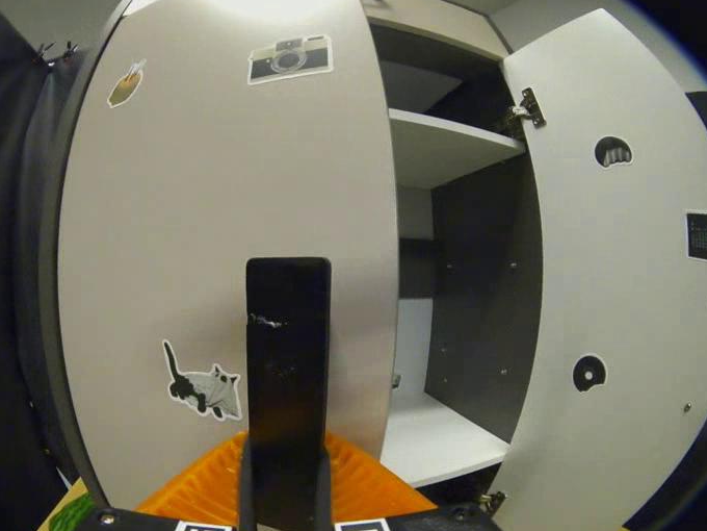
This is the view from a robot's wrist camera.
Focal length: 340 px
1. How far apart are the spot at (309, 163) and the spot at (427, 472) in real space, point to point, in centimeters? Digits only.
38.4
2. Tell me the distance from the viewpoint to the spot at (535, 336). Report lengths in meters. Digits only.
0.347
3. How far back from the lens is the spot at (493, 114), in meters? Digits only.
0.389
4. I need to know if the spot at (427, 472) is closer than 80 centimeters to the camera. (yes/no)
yes
